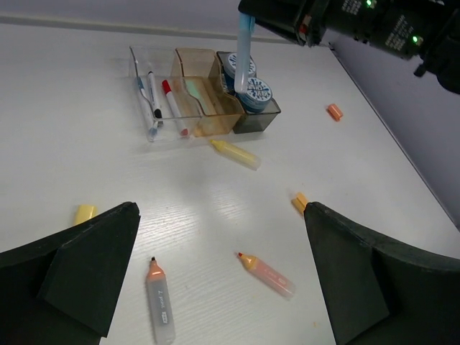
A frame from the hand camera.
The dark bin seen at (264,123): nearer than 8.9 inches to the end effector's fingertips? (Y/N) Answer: N
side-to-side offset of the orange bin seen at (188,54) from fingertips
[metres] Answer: 0.072 metres left or so.
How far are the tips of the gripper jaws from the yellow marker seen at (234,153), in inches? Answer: Looks like 14.3 inches.
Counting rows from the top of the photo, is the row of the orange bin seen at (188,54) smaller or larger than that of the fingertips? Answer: The row number is smaller for the orange bin seen at (188,54).
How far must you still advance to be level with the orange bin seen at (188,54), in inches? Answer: Close to 16.4 inches.
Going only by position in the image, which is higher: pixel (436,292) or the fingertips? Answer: The fingertips are higher in the image.
